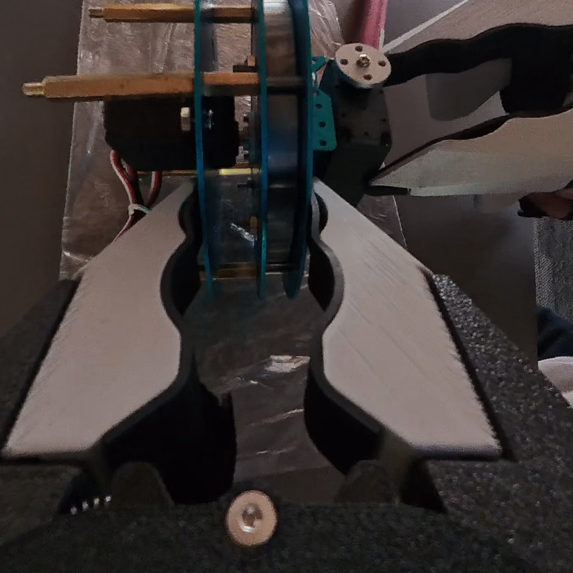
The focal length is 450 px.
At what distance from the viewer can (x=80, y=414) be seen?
0.223 ft

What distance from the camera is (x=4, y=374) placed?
0.237 feet

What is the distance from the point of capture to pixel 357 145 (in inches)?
5.69

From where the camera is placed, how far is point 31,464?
0.206 feet

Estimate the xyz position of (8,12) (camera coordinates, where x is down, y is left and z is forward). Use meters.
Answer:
(-0.147, 0.149, 0.214)

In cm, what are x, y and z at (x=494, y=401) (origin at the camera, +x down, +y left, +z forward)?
(1.7, -3.1, 7.4)

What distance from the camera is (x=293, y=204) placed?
0.125 meters

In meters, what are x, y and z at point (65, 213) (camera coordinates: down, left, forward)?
(-0.033, 0.098, 0.191)

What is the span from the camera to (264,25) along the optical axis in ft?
0.378

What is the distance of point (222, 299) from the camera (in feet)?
0.673

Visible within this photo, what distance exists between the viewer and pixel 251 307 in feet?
0.686

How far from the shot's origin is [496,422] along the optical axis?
0.072 meters

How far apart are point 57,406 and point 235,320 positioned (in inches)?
5.34
